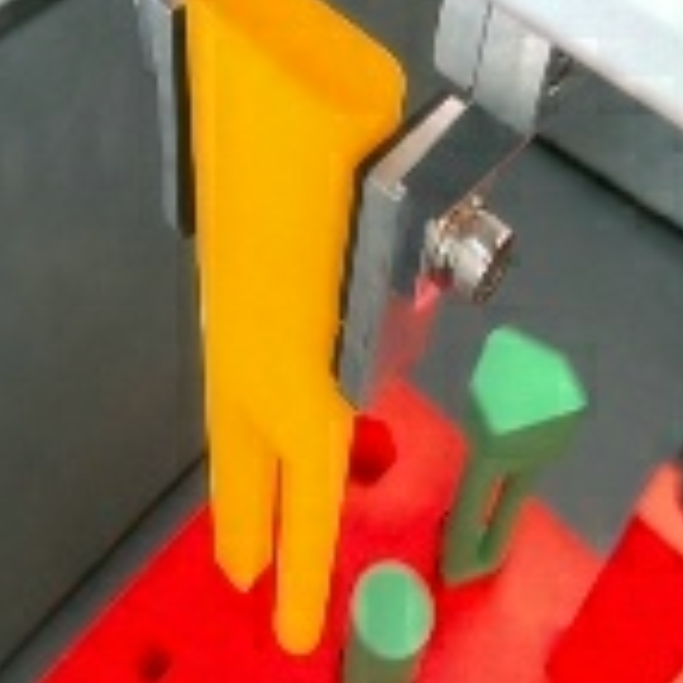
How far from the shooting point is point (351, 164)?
116mm

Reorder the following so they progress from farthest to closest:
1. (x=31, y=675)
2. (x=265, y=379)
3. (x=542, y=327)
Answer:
(x=542, y=327) → (x=31, y=675) → (x=265, y=379)

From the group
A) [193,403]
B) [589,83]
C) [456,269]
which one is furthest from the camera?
[589,83]

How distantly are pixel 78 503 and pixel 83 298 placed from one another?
0.085 meters

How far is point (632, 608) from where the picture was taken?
0.978 ft

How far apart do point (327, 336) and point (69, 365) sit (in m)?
0.293

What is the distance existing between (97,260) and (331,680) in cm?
21.2

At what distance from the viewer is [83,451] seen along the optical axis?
1.307 feet

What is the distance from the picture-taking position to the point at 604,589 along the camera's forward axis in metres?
0.307

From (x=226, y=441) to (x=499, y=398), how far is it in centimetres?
13.9

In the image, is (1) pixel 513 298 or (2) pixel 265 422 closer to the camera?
(2) pixel 265 422

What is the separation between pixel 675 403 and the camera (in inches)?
20.15

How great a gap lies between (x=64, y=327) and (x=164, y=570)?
0.383 feet

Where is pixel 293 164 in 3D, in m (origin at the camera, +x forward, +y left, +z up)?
(0.122, 0.008, 0.021)

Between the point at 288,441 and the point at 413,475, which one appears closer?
the point at 288,441

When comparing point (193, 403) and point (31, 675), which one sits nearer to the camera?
point (31, 675)

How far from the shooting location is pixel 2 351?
0.372m

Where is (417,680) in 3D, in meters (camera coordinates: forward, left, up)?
(0.342, -0.035, -0.117)

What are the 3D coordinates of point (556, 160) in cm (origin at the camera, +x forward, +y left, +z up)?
(63.6, -16.9, 10.7)

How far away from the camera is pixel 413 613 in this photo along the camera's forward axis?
30.4 cm

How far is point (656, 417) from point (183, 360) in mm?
301

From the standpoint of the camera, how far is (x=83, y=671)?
32.6 centimetres

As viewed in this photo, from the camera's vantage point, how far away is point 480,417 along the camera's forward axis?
298 mm
